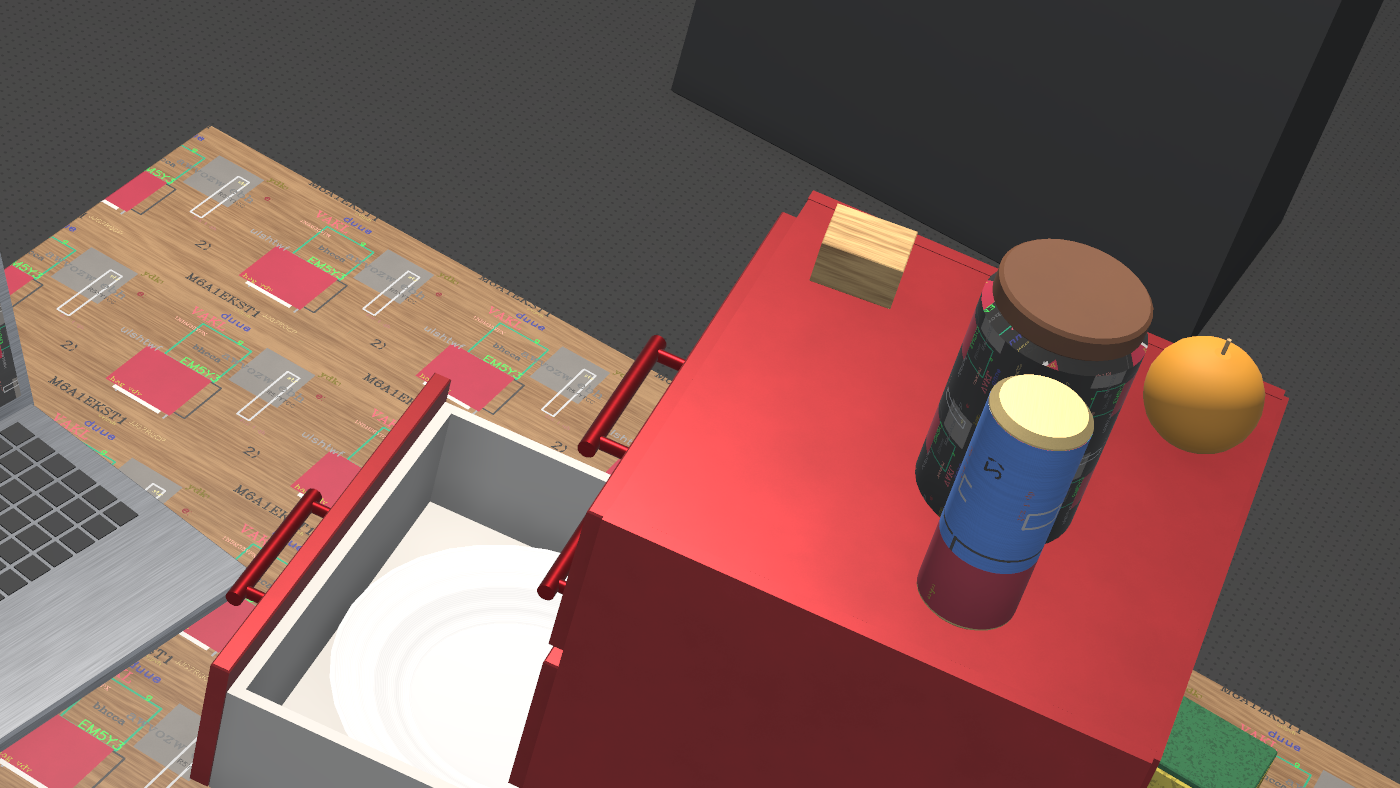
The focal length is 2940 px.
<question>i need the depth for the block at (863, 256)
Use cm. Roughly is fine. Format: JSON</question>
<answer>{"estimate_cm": 165}</answer>
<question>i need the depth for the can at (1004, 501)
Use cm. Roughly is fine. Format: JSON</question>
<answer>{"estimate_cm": 142}</answer>
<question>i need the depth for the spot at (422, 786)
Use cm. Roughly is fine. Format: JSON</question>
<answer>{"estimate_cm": 167}</answer>
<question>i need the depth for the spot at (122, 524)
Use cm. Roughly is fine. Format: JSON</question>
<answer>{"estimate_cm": 187}</answer>
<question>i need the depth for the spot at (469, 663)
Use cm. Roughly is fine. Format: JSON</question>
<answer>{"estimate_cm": 185}</answer>
